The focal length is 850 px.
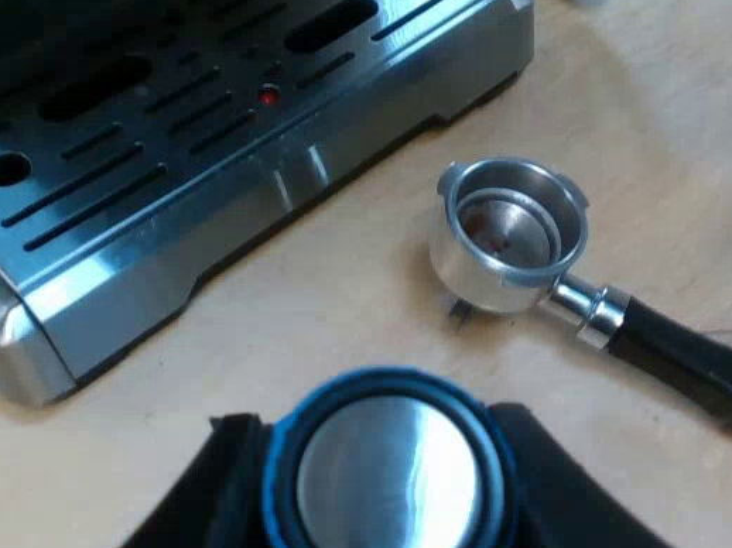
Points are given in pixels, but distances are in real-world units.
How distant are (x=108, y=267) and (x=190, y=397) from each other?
68 millimetres

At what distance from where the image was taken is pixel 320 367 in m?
0.376

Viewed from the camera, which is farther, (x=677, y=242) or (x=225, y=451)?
(x=677, y=242)

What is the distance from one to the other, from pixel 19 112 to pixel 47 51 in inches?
1.56

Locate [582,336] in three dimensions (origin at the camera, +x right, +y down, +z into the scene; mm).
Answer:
(93, 27, 369)

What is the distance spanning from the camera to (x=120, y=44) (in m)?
0.401

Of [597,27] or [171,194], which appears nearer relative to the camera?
[171,194]

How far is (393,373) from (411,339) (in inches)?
11.87

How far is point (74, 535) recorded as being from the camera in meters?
0.327

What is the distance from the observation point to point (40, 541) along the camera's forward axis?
324 millimetres

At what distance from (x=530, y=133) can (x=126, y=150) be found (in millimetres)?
219

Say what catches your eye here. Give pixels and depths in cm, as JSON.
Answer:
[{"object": "blue steel-faced tamper", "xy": [386, 483], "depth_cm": 8.5}]

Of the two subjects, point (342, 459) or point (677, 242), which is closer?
point (342, 459)

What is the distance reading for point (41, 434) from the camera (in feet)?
1.142

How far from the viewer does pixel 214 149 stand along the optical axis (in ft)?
1.209

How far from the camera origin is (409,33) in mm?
419

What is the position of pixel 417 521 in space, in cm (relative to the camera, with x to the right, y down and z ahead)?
(0.5, 2.4, 8.3)

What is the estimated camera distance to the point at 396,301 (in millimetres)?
400
